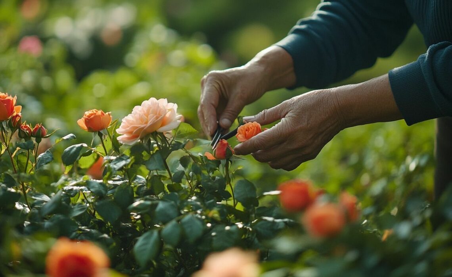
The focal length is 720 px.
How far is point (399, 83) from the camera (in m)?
0.98
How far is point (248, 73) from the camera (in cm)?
121.9
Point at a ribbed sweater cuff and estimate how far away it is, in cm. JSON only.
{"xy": [412, 93], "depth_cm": 97.2}
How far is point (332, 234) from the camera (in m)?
0.70
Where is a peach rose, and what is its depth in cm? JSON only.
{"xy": [148, 120], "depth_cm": 91.0}
